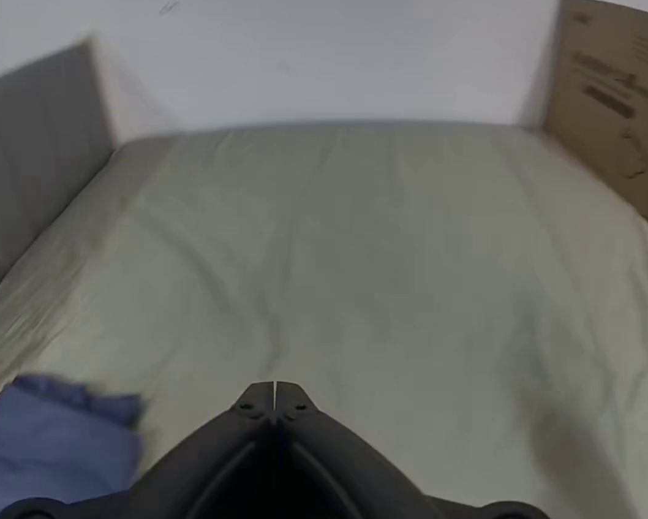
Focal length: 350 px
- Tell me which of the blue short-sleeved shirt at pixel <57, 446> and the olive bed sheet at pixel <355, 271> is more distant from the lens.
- The olive bed sheet.
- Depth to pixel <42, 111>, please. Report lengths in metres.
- 0.574 meters.
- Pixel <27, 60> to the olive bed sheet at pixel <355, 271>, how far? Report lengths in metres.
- 1.242 meters.
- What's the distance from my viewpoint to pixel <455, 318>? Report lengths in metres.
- 0.450 meters.
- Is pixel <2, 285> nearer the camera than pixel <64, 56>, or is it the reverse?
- Pixel <2, 285>.
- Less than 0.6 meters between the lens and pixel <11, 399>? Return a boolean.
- True
